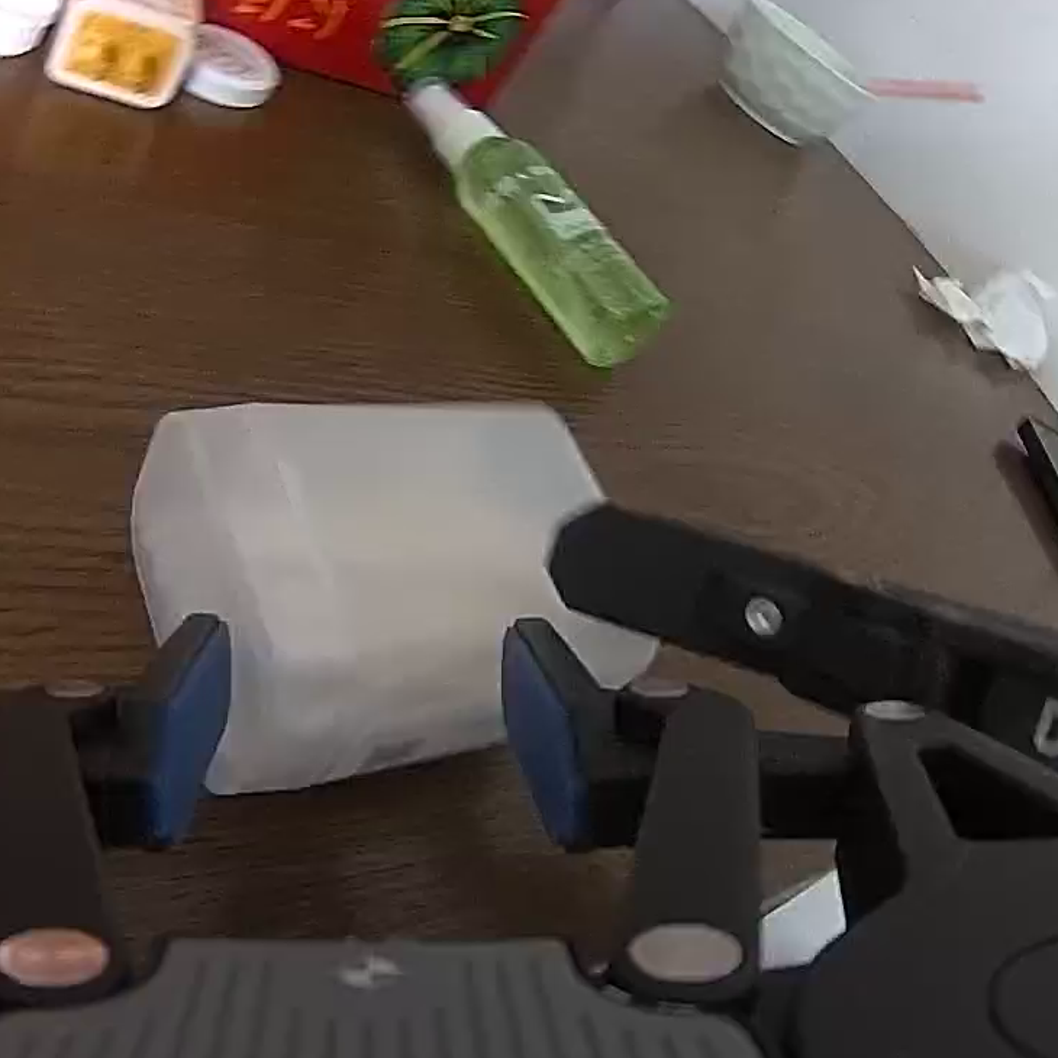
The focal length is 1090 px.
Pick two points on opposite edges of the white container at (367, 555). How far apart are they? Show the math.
Real size ≈ 6.1 cm
Edges: (351, 406), (429, 757)
Size in the image = √((429 - 351)² + (757 - 406)²) = 360 px
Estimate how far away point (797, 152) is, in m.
0.715
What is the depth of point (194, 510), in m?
0.168
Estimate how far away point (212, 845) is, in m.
0.170
